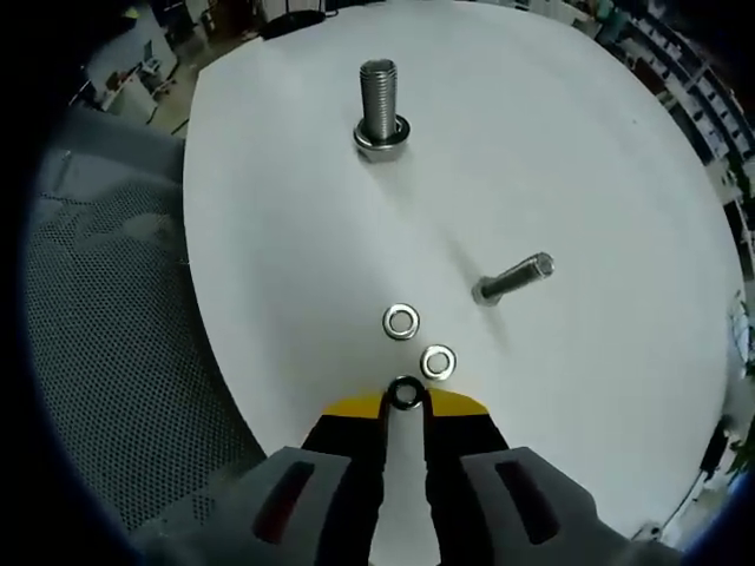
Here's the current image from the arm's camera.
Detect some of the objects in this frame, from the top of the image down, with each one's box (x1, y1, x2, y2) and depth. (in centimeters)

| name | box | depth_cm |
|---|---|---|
| silver metal bolt | [354, 59, 411, 162] | 13.5 |
| silver metal bolt | [472, 252, 554, 305] | 12.5 |

